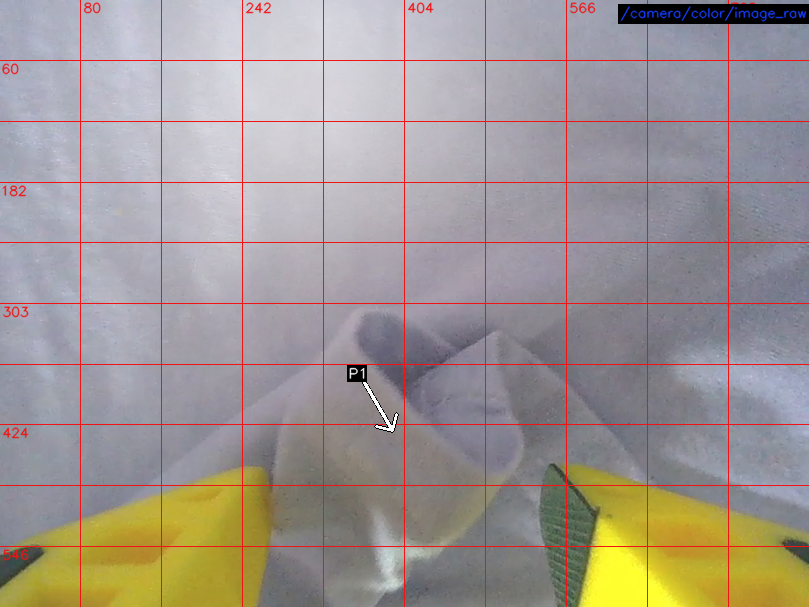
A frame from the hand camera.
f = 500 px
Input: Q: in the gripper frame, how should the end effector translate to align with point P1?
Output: 0.3 cm to the left, then 1.5 cm up
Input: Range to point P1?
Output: 8.5 cm
